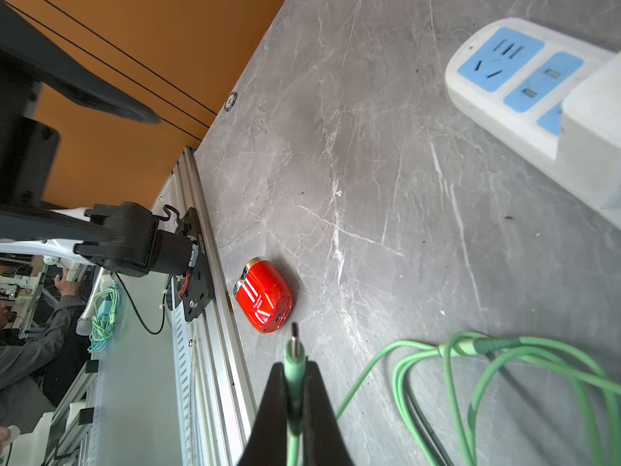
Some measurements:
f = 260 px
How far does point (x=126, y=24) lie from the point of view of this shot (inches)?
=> about 17.0 inches
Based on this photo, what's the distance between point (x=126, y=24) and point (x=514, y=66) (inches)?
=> about 22.7 inches
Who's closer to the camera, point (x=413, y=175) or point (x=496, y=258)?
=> point (x=496, y=258)
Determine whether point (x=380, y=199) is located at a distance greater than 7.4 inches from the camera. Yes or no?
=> yes
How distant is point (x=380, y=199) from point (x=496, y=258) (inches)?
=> about 3.7 inches
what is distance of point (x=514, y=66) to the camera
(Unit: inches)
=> about 6.5 inches
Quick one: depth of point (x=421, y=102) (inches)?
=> about 9.2 inches
